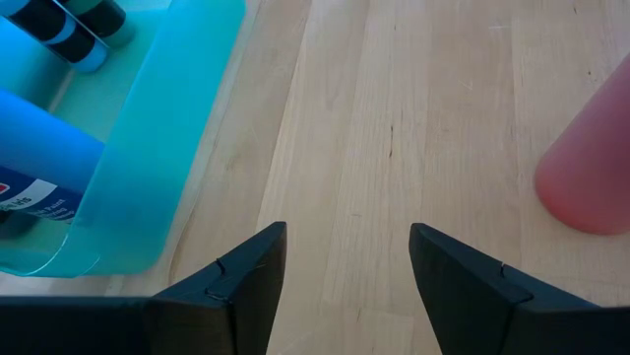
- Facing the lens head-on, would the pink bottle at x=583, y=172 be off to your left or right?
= left
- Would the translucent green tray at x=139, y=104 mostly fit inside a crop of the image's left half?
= yes
